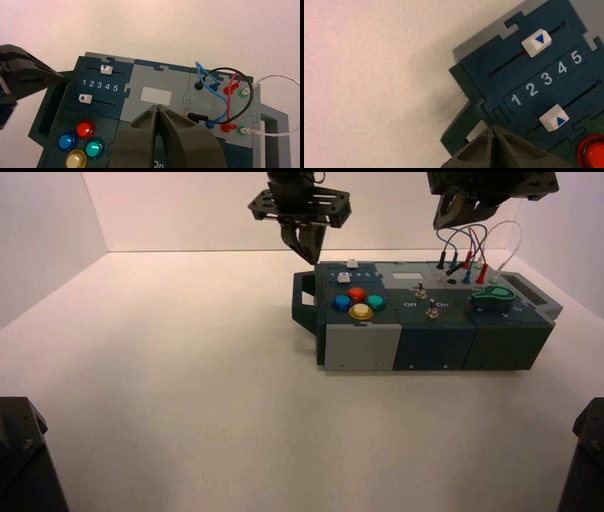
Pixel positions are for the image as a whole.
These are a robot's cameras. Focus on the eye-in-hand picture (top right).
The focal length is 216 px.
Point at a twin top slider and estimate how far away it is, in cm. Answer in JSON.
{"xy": [536, 42], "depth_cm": 15.3}
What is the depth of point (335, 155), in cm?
24.3
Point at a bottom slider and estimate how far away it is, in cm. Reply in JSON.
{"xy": [553, 118], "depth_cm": 15.7}
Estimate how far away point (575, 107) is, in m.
0.17
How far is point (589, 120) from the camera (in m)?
0.17
